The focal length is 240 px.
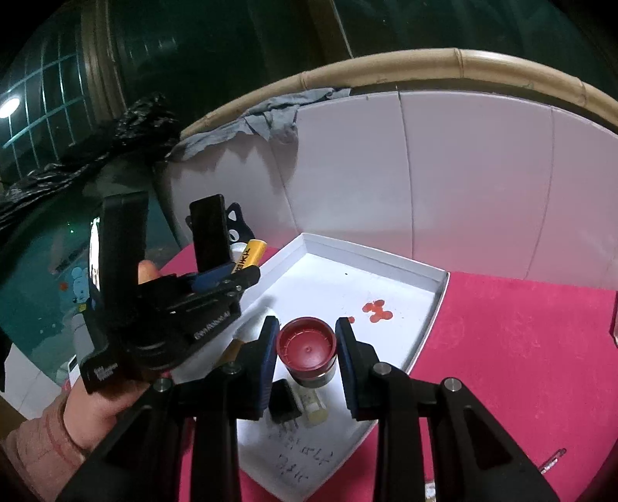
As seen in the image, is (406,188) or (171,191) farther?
(171,191)

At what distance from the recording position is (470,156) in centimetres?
20.6

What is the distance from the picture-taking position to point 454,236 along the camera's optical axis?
0.904 feet

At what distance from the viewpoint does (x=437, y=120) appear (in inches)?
7.95

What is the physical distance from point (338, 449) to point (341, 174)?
1.067 ft

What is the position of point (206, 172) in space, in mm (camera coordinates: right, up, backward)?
(-200, 174, -423)

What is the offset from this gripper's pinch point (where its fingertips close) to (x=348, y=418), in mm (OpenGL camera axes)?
(40, -119, -65)

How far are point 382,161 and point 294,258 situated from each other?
216 mm

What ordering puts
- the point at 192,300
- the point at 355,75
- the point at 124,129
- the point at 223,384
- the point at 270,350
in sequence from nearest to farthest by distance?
the point at 223,384 < the point at 270,350 < the point at 192,300 < the point at 355,75 < the point at 124,129

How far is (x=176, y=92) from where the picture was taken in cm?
46.0

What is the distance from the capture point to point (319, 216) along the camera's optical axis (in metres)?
0.370

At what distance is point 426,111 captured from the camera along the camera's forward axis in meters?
0.202

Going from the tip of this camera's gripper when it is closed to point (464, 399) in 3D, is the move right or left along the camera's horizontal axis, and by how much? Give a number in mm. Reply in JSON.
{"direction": "right", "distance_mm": 48}

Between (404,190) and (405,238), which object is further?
(405,238)

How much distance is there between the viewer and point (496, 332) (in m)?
0.207

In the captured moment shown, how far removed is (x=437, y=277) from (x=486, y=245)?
9.0 centimetres

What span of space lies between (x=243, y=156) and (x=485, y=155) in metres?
0.356

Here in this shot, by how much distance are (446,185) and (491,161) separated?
6.8cm

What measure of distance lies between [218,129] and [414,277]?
39.5 centimetres

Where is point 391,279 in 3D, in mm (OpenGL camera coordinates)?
(122, -28, -325)

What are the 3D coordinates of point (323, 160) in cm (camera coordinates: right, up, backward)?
(2.4, 13.6, -30.5)

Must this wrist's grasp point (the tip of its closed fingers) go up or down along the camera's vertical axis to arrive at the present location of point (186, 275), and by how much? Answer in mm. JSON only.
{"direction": "up", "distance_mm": 22}

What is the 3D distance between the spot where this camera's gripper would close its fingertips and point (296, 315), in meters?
0.195

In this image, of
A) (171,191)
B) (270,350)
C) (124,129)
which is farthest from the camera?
(171,191)

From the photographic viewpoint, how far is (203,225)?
0.384m

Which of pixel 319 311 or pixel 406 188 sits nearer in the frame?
pixel 406 188

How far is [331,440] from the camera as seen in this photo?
17.9 cm
